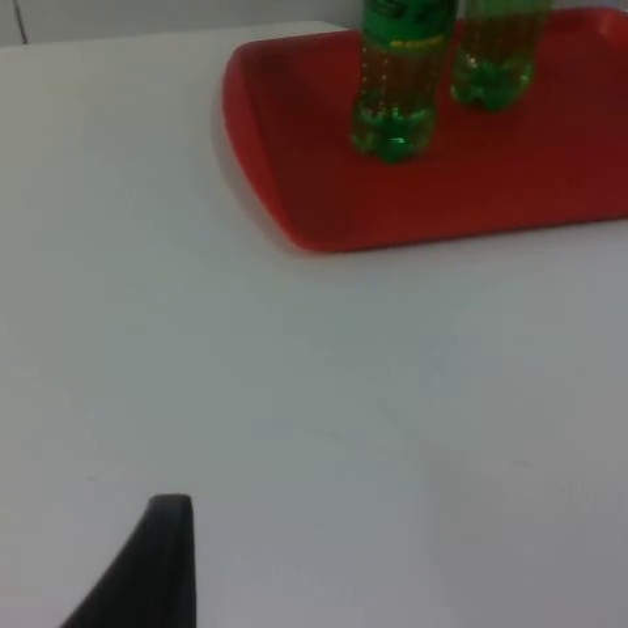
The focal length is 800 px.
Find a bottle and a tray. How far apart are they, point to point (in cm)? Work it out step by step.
Bottle: at (406, 32), depth ≈ 52.2 cm
Tray: at (542, 162), depth ≈ 60.7 cm
Difference across the image ≈ 13.9 cm
Depth difference = 60.7 - 52.2 = 8.5 cm
Distance = √(difference across the image² + depth difference²) = √(13.9² + 8.5²) = 16.3 cm
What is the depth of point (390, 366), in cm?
49.2
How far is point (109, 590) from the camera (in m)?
0.09
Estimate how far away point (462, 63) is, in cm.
63.8
